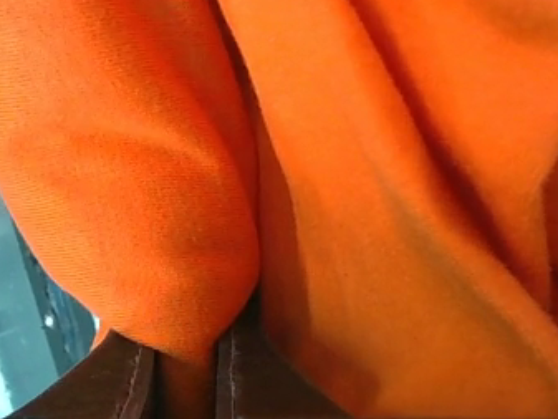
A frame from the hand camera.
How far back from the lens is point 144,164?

10.2 centimeters

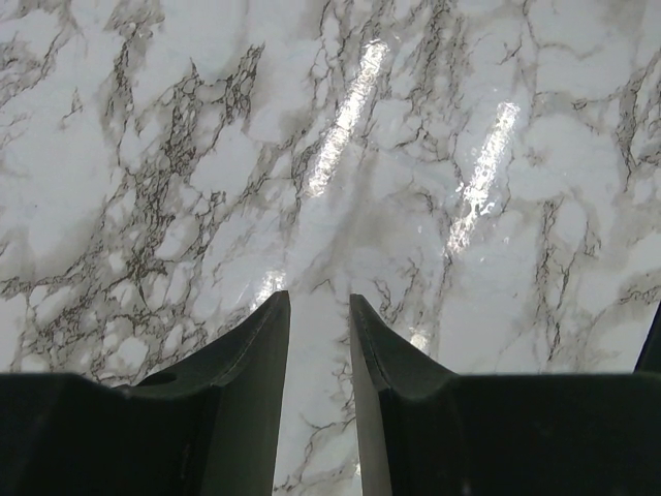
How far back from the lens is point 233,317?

30.2 centimeters

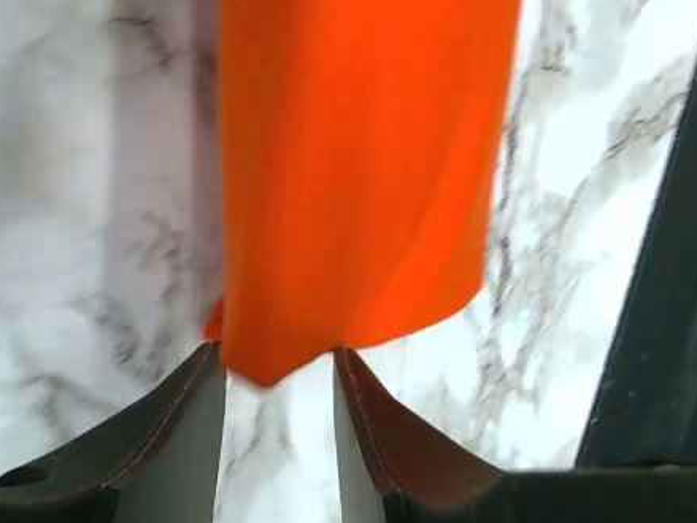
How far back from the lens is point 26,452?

17.5 centimeters

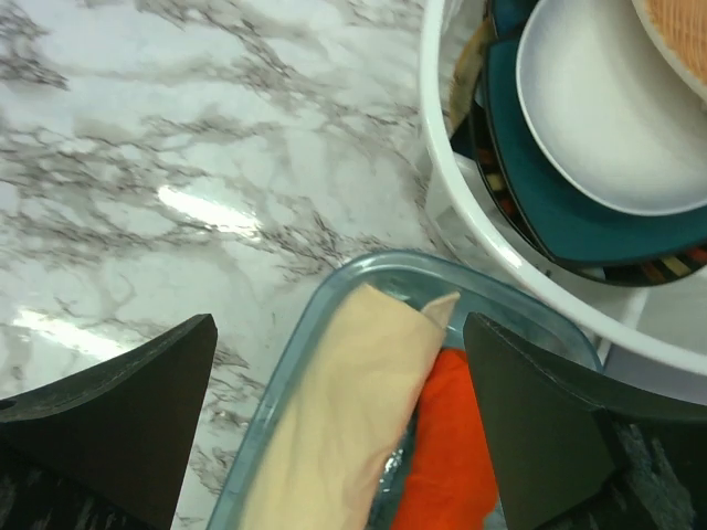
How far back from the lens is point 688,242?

29.8 centimeters

